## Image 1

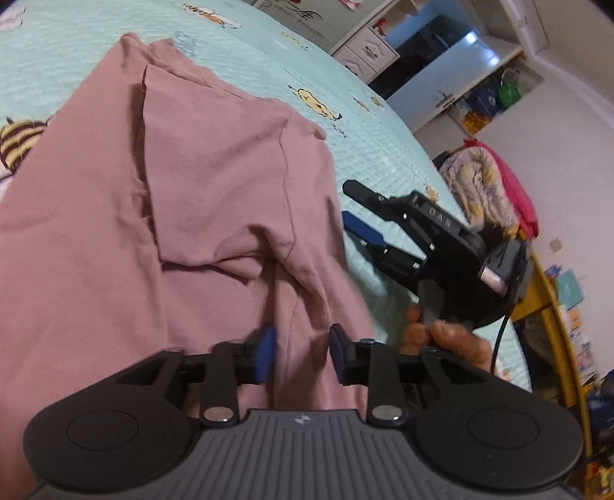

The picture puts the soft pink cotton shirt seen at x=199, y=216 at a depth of 6 inches.
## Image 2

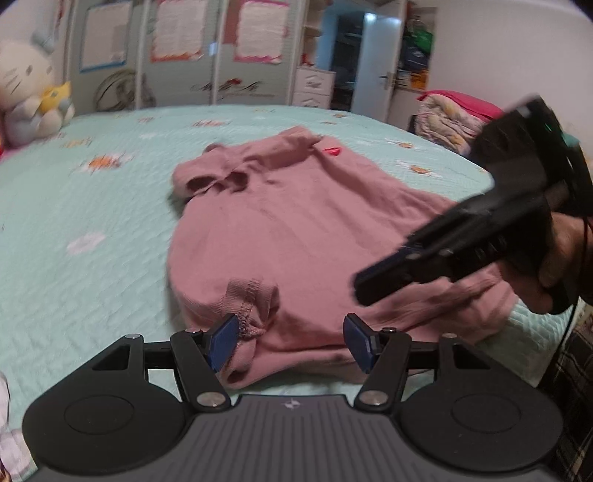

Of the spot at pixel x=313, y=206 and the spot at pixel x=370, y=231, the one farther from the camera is the spot at pixel x=313, y=206.
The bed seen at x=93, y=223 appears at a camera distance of 11 inches.
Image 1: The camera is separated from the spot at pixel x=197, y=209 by 6 inches.
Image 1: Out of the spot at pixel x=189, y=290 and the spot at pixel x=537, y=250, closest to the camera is the spot at pixel x=189, y=290.
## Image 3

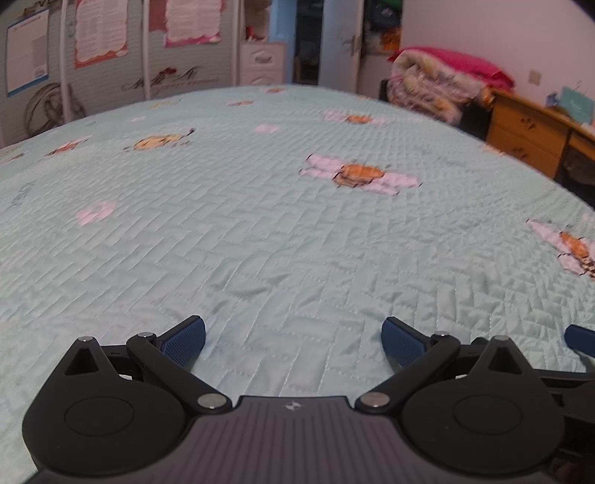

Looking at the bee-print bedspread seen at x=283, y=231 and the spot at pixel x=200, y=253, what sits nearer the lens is the spot at pixel x=200, y=253.
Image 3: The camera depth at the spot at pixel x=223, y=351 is 5 inches.
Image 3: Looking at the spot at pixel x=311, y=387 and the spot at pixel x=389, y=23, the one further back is the spot at pixel x=389, y=23.
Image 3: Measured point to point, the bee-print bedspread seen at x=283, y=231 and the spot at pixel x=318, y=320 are 4 inches apart.
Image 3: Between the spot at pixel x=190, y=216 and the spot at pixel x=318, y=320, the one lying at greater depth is the spot at pixel x=190, y=216.
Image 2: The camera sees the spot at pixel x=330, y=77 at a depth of 91 inches.
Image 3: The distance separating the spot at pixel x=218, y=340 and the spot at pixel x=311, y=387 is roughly 2 inches.
